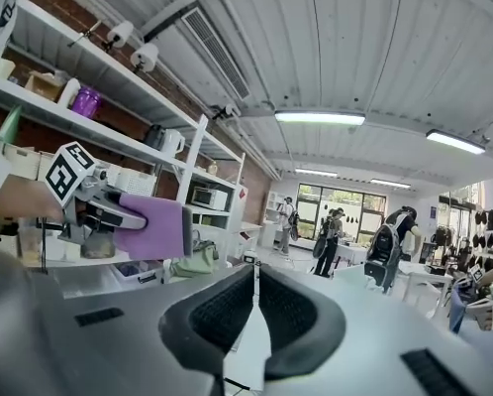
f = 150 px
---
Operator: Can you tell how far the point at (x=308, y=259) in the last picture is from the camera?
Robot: 4.09 meters
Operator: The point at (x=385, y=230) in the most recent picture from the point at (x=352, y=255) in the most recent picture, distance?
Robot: 1.59 meters
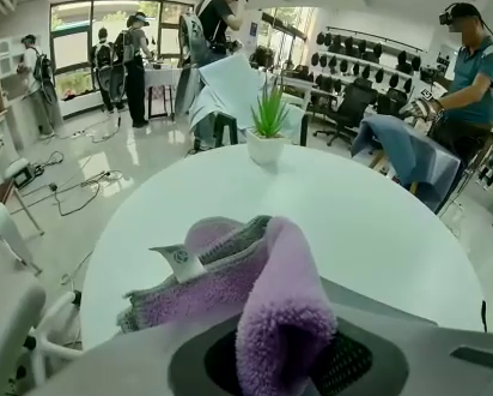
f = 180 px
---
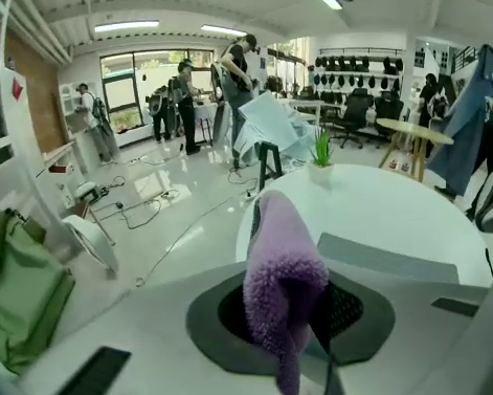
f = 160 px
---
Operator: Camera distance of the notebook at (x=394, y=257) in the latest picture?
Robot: 0.15 meters
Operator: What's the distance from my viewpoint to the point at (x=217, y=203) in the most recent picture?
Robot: 1.52 meters
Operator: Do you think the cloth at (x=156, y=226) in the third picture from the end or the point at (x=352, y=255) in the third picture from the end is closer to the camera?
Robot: the cloth at (x=156, y=226) in the third picture from the end
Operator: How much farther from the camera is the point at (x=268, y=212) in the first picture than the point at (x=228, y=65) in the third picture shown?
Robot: 4.09 meters
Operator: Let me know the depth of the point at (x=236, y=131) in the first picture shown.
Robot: 2.82 meters
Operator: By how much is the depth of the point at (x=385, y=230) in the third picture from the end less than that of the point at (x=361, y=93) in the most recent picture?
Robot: 0.83 meters
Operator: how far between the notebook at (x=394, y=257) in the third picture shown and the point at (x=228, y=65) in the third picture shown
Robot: 1.73 meters
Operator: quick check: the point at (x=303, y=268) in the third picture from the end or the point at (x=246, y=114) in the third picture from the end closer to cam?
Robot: the point at (x=246, y=114) in the third picture from the end
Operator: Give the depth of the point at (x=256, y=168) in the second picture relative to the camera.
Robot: 0.29 meters
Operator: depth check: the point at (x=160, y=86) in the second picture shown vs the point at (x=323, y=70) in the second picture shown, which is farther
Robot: the point at (x=323, y=70) in the second picture shown
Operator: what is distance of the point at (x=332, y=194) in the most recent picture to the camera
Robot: 0.31 meters
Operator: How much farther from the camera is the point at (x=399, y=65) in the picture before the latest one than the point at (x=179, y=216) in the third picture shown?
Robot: 0.61 meters
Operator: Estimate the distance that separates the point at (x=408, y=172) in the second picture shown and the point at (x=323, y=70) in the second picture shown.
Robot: 3.55 meters
